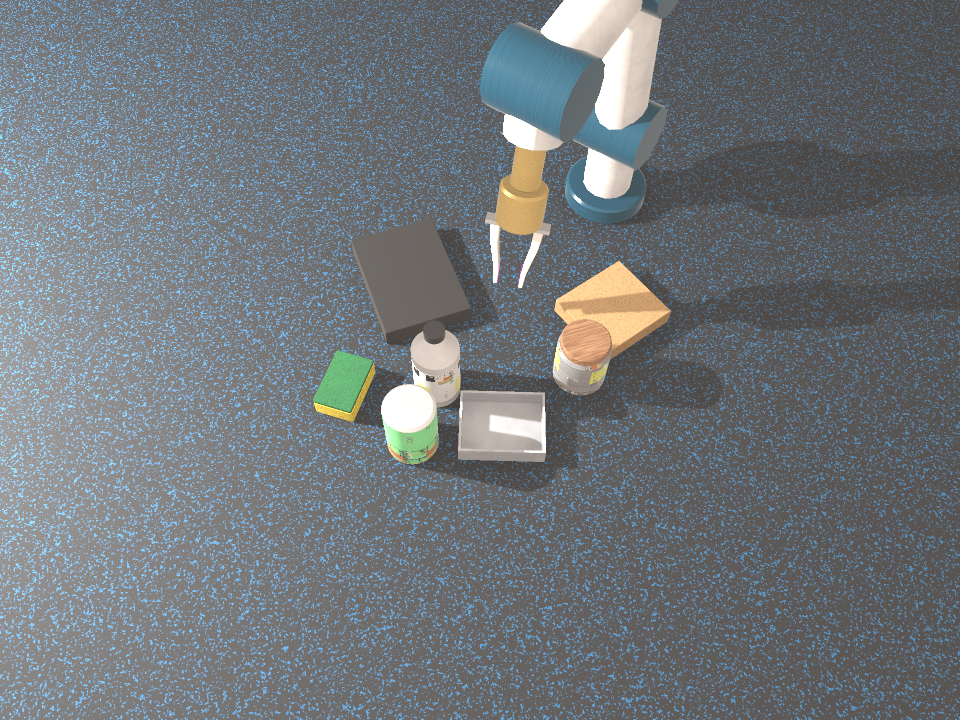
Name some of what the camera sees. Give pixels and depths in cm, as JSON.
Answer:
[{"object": "sponge", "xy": [344, 386], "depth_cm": 120.2}, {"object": "tray", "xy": [502, 426], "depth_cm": 120.7}]

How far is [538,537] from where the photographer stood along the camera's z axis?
112.3 cm

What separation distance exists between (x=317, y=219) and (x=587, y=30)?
2.016ft

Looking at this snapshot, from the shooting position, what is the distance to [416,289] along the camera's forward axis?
129.7 centimetres

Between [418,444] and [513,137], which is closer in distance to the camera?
[513,137]

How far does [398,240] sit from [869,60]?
104.1 centimetres

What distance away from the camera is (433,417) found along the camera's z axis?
1.097 meters

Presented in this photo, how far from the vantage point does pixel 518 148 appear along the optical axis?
1059 millimetres

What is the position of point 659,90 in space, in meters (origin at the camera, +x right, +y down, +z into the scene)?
(0.347, -0.521, 1.590)

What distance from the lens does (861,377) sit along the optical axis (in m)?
1.262

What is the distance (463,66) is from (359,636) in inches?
43.17

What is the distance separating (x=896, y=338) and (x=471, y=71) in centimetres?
91.4

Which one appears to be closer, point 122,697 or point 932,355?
point 122,697

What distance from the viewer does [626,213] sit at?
1397mm

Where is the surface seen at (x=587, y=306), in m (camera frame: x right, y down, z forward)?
(0.168, -0.084, 1.286)

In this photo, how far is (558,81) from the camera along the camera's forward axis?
94.6 cm

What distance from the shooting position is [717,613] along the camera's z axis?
107.4 centimetres

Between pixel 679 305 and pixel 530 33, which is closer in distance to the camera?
pixel 530 33
